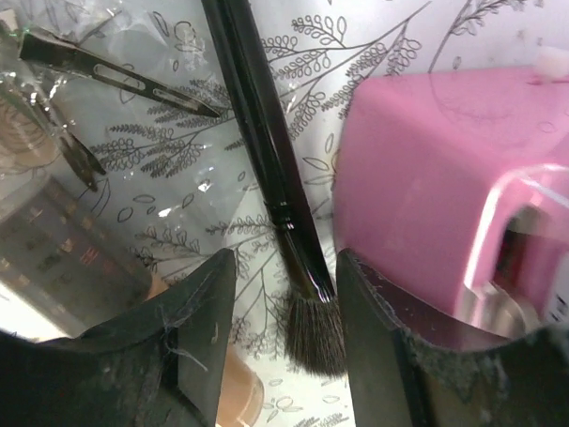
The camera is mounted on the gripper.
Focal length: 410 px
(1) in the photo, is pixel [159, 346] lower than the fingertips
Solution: yes
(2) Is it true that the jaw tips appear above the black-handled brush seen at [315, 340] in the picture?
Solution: yes
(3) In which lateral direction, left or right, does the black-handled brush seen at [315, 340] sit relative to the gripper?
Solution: right
